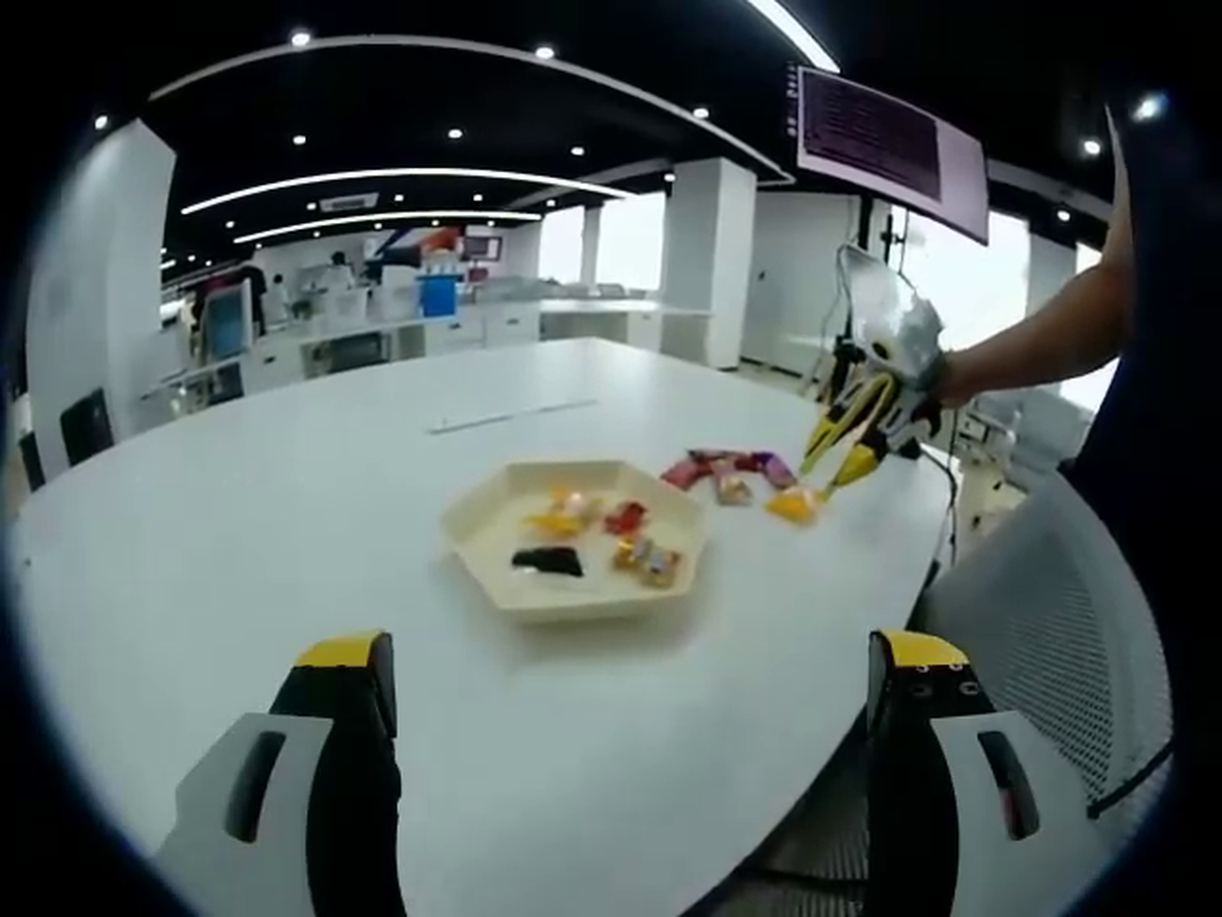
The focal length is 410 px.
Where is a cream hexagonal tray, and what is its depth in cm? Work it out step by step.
Location: (485, 524)
Endpoints: (454, 544), (704, 537)
Apparent span = sqrt((704 - 454)^2 + (544 - 537)^2) = 250 px
Physical span: about 20.5 cm
Depth = focal length * physical span / apparent span = 410 * 20.5 / 250 = 33.6 cm
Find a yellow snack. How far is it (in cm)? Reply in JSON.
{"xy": [795, 505], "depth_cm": 39.6}
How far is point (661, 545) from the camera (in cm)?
33.7
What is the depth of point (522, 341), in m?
2.585
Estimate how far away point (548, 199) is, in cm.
511.8
